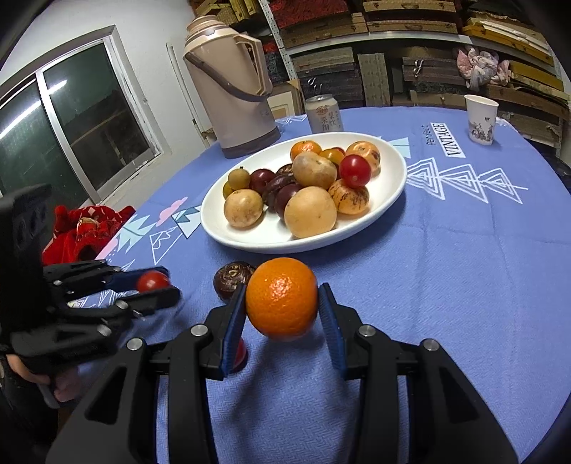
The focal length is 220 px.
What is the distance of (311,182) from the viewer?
0.655ft

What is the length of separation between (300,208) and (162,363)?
0.148m

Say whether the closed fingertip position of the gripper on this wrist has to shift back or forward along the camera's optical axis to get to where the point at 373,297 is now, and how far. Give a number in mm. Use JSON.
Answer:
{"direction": "forward", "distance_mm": 20}

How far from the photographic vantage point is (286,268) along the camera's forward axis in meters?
0.110

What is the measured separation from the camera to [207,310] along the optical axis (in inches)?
7.41

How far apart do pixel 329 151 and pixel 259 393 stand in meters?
0.265

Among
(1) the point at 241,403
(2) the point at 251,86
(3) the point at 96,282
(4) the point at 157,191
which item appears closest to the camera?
(1) the point at 241,403

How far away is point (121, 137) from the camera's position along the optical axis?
42.12 inches

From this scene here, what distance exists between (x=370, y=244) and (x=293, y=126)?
46.0 cm

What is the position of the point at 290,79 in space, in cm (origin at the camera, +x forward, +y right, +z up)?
(116.4, 5.6, 101.2)

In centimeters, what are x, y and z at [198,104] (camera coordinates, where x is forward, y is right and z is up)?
(132.8, -61.6, 96.4)

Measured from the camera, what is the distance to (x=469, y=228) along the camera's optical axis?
0.504 feet

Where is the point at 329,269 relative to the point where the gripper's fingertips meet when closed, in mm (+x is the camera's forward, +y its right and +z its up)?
(53, 39, 7)

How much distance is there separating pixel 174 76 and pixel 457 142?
1652mm

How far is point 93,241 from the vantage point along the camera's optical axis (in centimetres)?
51.8

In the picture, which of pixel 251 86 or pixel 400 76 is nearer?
pixel 251 86

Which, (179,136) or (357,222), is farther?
(179,136)

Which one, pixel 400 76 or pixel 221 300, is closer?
pixel 221 300

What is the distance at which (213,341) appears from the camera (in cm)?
7.3

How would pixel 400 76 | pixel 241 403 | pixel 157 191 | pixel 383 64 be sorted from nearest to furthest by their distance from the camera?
pixel 241 403 < pixel 157 191 < pixel 383 64 < pixel 400 76

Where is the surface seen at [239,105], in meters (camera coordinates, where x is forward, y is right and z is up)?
(0.411, -0.091, 0.281)

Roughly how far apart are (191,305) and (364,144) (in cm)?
26.6

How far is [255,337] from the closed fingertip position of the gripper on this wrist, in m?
0.054

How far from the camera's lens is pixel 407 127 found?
0.356 m

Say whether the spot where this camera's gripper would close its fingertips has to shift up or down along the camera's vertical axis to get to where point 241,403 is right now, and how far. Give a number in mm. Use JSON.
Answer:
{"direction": "down", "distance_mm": 80}

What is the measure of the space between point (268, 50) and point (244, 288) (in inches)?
66.88

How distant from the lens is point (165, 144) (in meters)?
1.238
